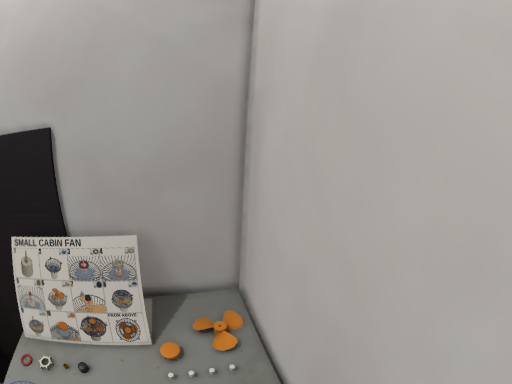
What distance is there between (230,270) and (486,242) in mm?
744

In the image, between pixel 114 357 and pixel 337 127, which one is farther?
pixel 114 357

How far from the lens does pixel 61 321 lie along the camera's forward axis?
1.430 feet

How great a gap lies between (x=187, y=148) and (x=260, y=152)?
0.663ft

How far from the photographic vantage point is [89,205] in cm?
56.1

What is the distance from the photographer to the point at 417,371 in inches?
5.92

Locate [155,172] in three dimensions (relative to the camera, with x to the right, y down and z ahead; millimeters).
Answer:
(-267, -52, 601)

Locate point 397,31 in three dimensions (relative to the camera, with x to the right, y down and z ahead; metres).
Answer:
(0.137, -0.155, 0.168)

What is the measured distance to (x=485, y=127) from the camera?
4.33 inches

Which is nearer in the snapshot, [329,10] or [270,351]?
[329,10]

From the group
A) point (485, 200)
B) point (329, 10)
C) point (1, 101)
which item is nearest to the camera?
point (485, 200)

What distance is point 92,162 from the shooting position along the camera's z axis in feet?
1.746

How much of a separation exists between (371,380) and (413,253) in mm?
177

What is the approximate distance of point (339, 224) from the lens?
288mm

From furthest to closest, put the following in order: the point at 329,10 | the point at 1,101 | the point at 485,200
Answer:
the point at 1,101
the point at 329,10
the point at 485,200

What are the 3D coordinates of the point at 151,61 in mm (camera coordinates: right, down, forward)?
(-263, -329, 505)

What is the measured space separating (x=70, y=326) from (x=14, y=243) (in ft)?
0.944

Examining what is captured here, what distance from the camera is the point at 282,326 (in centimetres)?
46.1

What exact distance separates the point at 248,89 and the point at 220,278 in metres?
0.601

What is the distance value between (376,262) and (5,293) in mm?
1159

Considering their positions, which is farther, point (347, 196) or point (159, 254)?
point (159, 254)

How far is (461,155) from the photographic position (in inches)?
5.24

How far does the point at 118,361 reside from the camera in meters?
0.433
